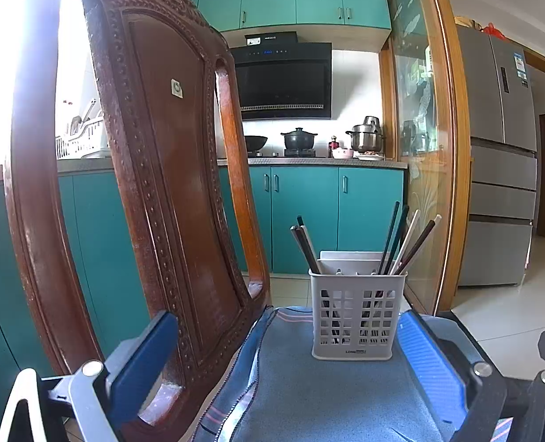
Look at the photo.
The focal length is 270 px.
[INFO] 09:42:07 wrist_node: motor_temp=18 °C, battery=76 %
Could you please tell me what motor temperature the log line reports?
18 °C
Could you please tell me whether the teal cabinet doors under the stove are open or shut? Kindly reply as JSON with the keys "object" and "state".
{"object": "teal cabinet doors", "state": "shut"}
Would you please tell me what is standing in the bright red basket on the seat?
The basket is white; it holds sticks.
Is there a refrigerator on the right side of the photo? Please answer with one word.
Yes
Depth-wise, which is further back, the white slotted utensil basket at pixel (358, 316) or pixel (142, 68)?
Comparing the white slotted utensil basket at pixel (358, 316) with pixel (142, 68), the object at greater depth is the white slotted utensil basket at pixel (358, 316).
